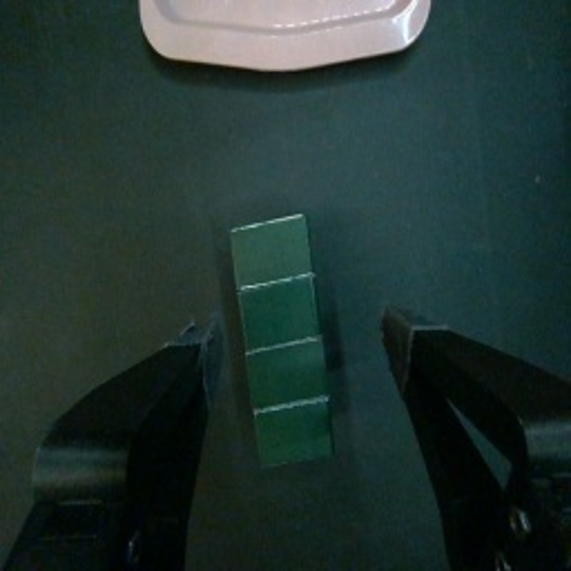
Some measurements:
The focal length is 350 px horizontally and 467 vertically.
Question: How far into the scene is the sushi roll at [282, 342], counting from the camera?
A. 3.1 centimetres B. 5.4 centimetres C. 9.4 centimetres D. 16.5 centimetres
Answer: D. 16.5 centimetres

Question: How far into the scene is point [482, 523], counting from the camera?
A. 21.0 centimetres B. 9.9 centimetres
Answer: B. 9.9 centimetres

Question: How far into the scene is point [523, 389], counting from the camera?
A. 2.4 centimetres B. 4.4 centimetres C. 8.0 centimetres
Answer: C. 8.0 centimetres

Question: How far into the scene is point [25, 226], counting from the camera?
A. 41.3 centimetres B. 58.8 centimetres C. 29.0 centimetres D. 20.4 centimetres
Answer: D. 20.4 centimetres

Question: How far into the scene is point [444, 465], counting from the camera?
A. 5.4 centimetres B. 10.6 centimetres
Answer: B. 10.6 centimetres

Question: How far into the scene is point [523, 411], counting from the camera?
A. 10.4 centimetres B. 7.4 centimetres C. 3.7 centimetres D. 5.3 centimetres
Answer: B. 7.4 centimetres

